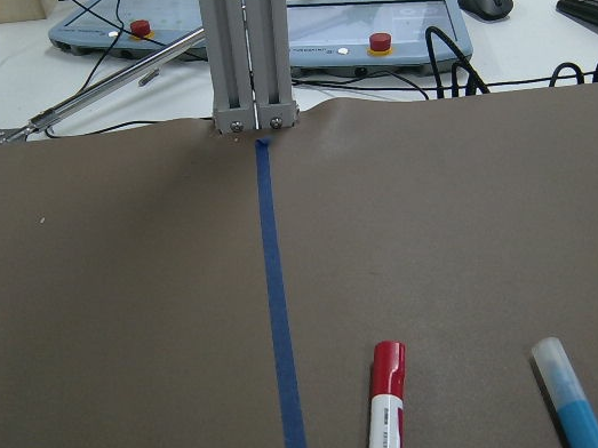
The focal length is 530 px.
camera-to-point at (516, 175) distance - 394 mm
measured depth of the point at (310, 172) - 409 mm
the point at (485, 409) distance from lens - 258 mm
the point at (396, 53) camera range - 710 mm
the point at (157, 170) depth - 421 mm
